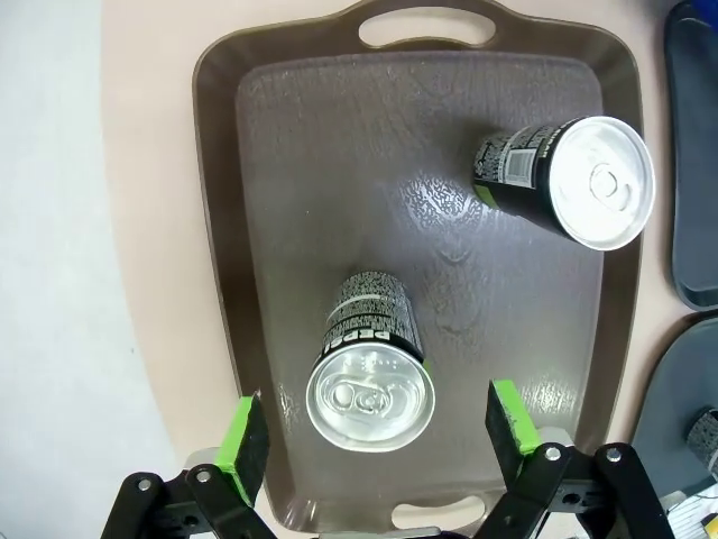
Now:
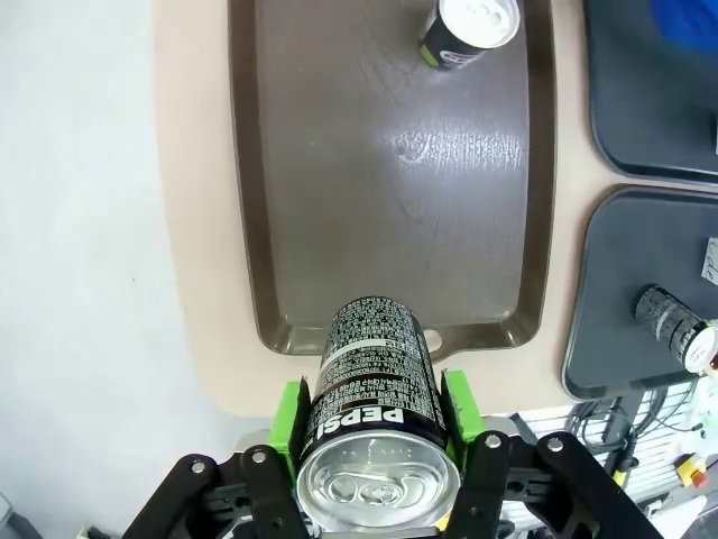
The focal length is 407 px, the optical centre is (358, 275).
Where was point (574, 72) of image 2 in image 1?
[655, 191]
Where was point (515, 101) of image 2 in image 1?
hidden
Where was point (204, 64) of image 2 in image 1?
[173, 202]
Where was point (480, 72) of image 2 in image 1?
hidden
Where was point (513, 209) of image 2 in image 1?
[574, 368]
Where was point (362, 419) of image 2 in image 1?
moved
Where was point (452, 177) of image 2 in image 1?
[507, 344]
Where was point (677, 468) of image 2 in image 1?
[704, 526]
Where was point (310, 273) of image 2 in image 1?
[332, 453]
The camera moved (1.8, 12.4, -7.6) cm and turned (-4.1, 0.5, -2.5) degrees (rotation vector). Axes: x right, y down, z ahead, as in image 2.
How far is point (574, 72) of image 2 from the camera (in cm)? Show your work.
Same point in image 1: (655, 191)
Lens distortion: too large to triangulate
Depth ~ 32.0 cm
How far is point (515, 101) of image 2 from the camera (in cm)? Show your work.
Same point in image 1: hidden, so can't triangulate
Depth ~ 33.2 cm
